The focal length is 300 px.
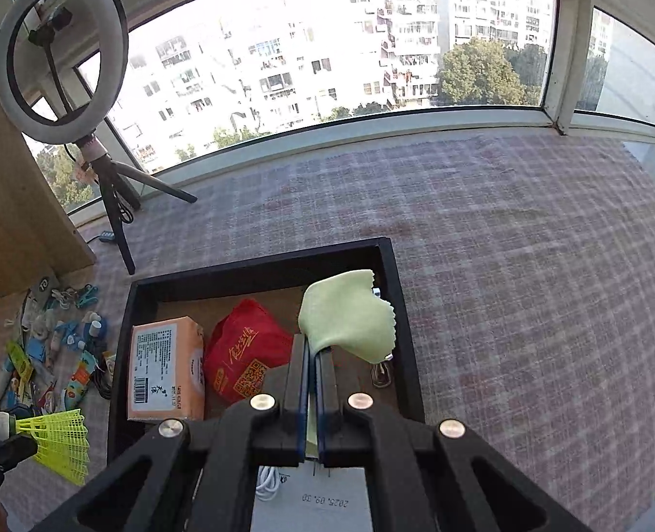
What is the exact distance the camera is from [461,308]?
30.0cm

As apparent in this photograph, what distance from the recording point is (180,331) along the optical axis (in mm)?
279

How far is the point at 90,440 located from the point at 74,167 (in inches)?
15.63

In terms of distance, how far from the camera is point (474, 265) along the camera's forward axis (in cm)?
32.4

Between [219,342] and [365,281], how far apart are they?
0.198 meters

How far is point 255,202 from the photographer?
43.8 centimetres

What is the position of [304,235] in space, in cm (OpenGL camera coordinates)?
(-2.9, 3.9, -38.8)

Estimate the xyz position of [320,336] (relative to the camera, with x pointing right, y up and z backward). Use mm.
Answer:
(-3, -29, -120)

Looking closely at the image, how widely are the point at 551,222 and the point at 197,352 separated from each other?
0.486 metres

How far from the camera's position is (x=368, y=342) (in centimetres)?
12.7

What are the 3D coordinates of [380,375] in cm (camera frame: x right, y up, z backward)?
(5.3, -10.8, -27.7)

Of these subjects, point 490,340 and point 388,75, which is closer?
point 490,340

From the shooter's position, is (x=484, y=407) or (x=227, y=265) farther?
(x=227, y=265)

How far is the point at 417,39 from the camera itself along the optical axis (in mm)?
360

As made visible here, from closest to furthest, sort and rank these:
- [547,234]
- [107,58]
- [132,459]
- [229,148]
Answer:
[132,459] < [107,58] < [547,234] < [229,148]

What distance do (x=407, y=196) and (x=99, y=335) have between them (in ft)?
1.592

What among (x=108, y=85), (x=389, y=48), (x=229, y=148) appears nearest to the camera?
(x=108, y=85)

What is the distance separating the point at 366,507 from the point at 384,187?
0.387 meters

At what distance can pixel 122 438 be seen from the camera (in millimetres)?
231

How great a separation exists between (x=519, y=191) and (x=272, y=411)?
0.452 meters

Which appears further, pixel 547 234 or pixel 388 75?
pixel 388 75

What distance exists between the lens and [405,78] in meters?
0.423

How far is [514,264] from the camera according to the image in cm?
31.5
